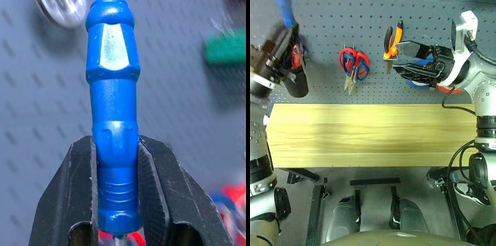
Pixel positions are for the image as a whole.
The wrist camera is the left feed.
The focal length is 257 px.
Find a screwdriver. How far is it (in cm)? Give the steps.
Pixel: (111, 94)
Endpoints: (93, 136), (138, 136)
Span in the image = 138 - 93 = 45 px
True span ≈ 1.7 cm
Distance from the camera = focal length × true span / span in the image = 257 × 1.7 / 45 = 9.7 cm
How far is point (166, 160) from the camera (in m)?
0.08
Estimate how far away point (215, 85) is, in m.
0.49
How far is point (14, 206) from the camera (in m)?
0.27
